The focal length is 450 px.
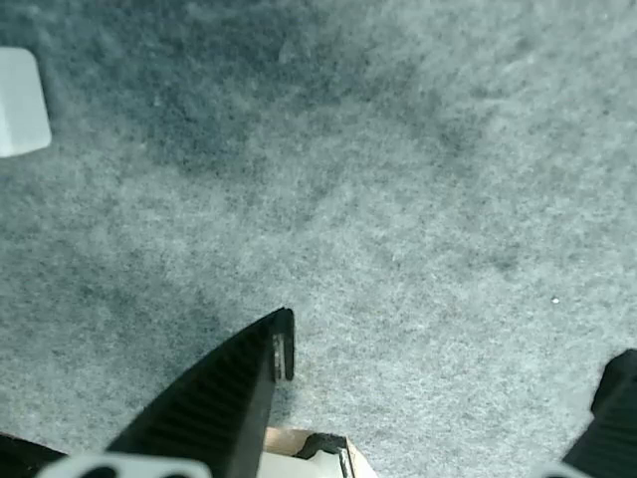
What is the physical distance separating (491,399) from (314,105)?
0.461 ft

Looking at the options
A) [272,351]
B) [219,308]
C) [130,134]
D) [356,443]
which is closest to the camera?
[272,351]

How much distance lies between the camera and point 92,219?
0.519 feet

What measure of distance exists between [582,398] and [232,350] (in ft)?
0.521

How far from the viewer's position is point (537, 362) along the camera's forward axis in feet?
0.600

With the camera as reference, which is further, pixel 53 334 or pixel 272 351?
pixel 53 334

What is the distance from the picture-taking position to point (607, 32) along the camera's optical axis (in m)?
0.133

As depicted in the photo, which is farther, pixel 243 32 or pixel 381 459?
pixel 381 459

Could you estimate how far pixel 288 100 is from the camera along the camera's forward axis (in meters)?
0.142

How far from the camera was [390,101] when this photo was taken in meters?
0.141

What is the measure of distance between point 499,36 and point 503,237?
0.067m

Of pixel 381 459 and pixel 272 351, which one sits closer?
pixel 272 351

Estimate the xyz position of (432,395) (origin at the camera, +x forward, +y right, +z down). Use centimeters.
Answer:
(18.9, 4.3, 6.6)

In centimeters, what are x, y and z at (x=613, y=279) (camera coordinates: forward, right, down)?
(16.7, 10.5, 1.5)

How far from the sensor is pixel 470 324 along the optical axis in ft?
0.577

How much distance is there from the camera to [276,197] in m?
0.155

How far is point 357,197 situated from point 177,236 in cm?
6.5

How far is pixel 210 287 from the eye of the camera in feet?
0.547

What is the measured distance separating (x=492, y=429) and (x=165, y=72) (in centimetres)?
19.0

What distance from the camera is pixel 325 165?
0.150 metres

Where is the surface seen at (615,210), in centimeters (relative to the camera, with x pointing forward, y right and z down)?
(15.6, 9.9, -1.0)

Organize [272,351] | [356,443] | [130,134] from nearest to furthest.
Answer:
[272,351] < [130,134] < [356,443]

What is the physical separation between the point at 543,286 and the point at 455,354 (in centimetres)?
4.3
